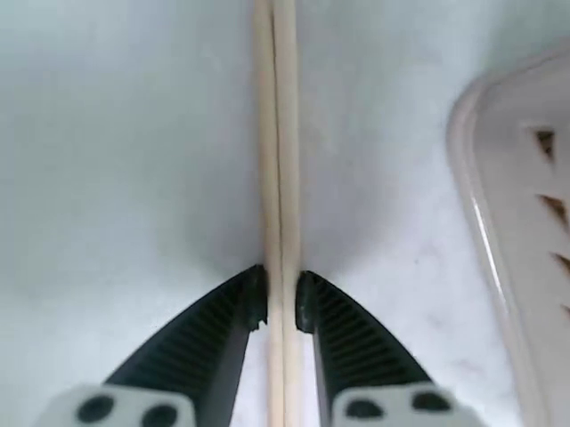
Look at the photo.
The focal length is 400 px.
What's the distance from my viewpoint to the white tabletop at (117, 133)? Answer: 12.4 cm.
I want to know how far the basket at (503, 223) is from the camera. Answer: I'd say 13.2 cm.
I'd like the distance from the camera to point (192, 64). Answer: About 12.2 cm from the camera.
closest to cam between point (10, 89) and point (374, 386)? Answer: Point (374, 386), I think.
